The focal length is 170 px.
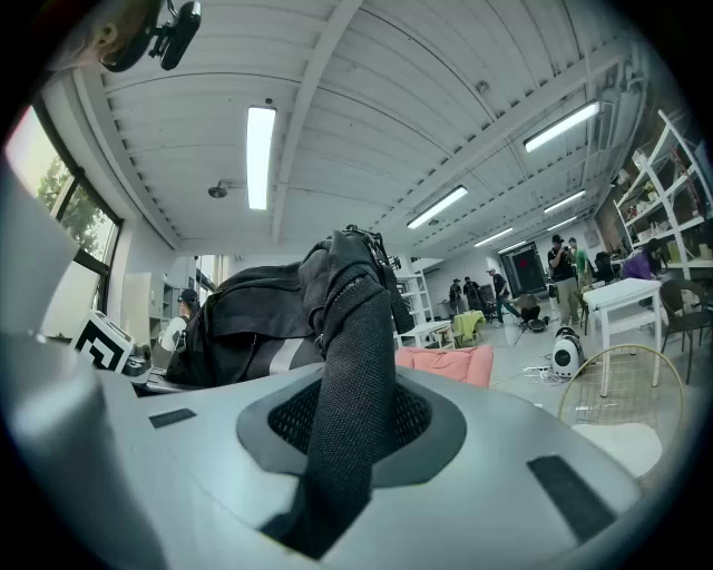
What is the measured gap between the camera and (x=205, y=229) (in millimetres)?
2228

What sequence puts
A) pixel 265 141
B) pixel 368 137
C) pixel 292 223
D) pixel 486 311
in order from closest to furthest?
pixel 265 141
pixel 368 137
pixel 292 223
pixel 486 311

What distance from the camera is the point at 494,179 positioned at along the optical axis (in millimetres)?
2165

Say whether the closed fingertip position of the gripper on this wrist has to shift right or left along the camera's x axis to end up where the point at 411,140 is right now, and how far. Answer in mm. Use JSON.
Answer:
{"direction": "right", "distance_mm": 637}

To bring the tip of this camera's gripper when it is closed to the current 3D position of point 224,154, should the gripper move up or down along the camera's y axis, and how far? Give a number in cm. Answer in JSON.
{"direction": "up", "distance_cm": 139.7}

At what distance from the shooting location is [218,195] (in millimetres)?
1357

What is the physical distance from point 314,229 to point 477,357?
10.283 feet

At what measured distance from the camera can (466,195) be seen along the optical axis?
2605mm

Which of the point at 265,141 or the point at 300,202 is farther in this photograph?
the point at 300,202

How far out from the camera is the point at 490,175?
6.767ft

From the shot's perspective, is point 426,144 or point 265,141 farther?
point 426,144

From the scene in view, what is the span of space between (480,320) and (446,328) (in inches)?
47.93

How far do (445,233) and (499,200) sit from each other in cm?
157.5

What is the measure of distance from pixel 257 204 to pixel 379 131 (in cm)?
153.1

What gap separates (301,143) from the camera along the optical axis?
1.391m

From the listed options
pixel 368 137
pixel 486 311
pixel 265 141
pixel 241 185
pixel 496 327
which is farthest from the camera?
pixel 486 311

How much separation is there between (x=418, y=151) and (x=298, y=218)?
2.061 meters

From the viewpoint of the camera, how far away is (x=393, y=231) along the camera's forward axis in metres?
3.712

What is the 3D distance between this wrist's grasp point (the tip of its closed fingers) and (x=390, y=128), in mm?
2109

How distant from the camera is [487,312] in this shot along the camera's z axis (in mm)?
4692

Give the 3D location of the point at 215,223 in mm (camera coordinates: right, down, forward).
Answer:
(-2265, -959, 2173)

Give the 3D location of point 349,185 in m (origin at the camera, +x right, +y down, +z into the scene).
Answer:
(-0.095, -1.350, 2.148)

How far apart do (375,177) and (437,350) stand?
2.174 m

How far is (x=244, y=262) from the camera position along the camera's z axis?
752.6cm

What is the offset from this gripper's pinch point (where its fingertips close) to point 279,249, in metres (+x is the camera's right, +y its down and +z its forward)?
(-1.506, -0.696, 3.007)

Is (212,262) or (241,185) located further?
(212,262)

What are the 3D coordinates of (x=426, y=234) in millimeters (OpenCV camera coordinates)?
(1822, -1259, 4117)
